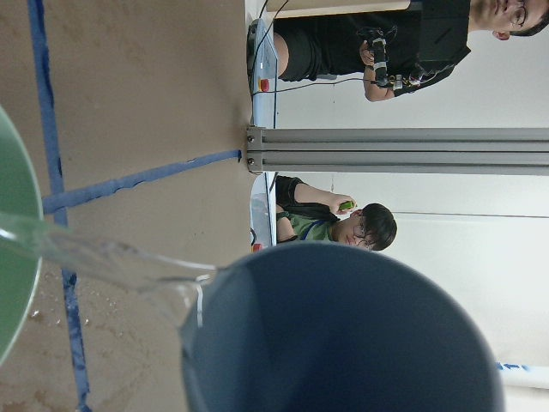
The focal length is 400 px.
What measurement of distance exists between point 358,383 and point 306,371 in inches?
0.90

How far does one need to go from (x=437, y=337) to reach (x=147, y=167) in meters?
0.242

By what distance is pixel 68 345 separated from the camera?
232 millimetres

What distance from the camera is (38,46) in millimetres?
204

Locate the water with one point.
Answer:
(104, 258)

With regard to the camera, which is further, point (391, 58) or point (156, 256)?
point (391, 58)

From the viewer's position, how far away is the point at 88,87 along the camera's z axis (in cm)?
24.3

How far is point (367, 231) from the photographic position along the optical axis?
1.639m

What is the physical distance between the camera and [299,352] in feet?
0.578

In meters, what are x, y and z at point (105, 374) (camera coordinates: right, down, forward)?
(-0.115, 0.115, 0.269)

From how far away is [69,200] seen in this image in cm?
22.9

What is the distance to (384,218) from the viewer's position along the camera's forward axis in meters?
1.655

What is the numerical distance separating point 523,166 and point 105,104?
1.648 ft

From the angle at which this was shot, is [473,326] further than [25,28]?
No

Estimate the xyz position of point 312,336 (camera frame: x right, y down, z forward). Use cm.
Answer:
(1.6, 5.8, 17.6)

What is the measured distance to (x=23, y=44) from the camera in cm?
19.5

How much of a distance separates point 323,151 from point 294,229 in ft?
3.636

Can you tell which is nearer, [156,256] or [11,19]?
[11,19]
